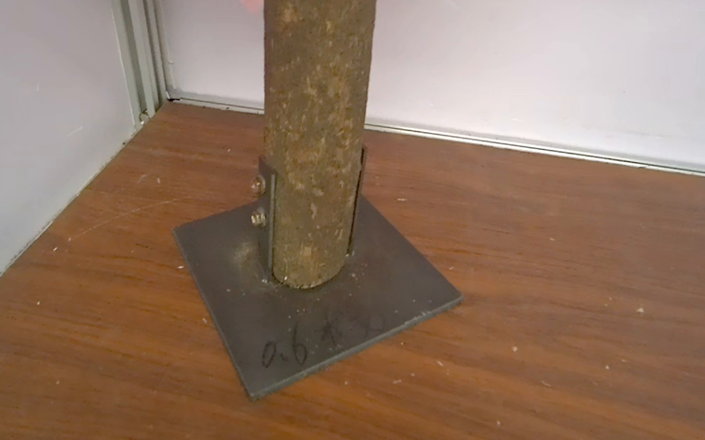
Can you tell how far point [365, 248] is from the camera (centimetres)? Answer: 32.1 cm.
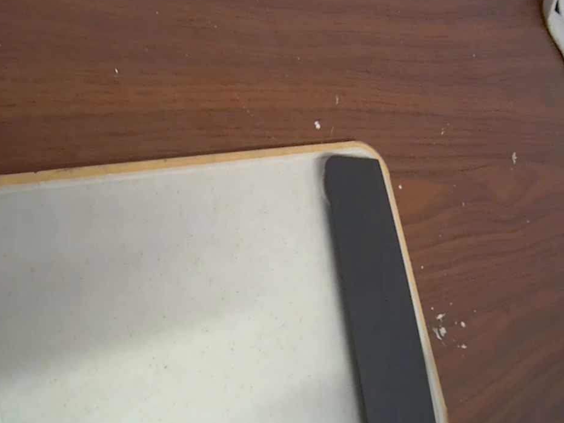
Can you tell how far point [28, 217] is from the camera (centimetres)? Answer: 15.9 cm.
